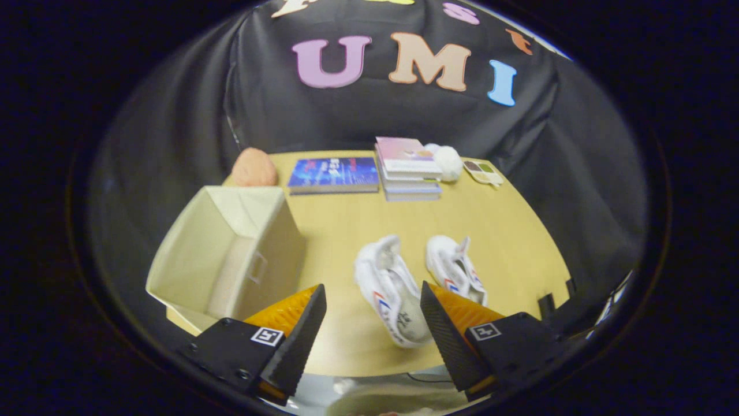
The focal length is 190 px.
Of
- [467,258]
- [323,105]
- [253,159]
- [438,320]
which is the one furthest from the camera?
[323,105]

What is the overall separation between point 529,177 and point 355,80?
1.148 meters

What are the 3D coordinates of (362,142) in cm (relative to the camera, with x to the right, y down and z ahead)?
(-5.1, -37.5, 79.5)

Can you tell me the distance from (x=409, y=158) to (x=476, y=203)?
0.853 feet

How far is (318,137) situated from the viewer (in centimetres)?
75.8

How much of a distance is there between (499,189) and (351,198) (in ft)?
1.784

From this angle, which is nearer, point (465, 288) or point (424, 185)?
point (465, 288)

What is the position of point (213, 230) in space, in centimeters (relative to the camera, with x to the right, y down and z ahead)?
(-35.8, 3.9, 30.9)

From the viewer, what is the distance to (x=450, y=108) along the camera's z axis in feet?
2.196

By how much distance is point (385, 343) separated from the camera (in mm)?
249

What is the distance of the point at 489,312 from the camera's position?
0.081 metres

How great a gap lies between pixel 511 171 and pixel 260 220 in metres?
1.223

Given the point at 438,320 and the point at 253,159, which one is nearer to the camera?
the point at 438,320

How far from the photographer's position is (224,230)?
0.345 meters

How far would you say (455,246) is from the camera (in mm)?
354

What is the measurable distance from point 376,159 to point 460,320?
2.016ft

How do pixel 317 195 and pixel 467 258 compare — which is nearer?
pixel 467 258

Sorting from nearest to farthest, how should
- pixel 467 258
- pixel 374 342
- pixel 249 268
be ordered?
1. pixel 249 268
2. pixel 374 342
3. pixel 467 258

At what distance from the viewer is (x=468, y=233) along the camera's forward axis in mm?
435

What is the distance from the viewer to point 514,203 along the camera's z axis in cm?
53.8

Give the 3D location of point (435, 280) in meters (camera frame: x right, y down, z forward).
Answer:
(0.122, 0.149, 0.342)

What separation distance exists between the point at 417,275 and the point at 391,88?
2.531ft

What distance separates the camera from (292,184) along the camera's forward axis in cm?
48.4
